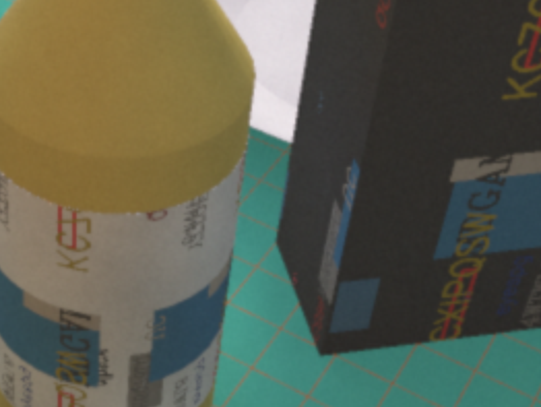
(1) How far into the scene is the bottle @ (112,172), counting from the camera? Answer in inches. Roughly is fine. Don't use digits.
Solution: Eleven inches.
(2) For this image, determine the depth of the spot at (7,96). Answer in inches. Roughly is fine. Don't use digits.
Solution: Eleven inches.
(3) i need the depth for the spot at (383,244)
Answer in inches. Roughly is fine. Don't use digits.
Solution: Fifteen inches.
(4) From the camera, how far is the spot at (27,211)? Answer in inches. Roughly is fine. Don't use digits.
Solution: Twelve inches.
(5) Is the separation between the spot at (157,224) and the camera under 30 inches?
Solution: Yes.
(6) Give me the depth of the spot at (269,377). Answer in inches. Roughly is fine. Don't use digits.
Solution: Sixteen inches.
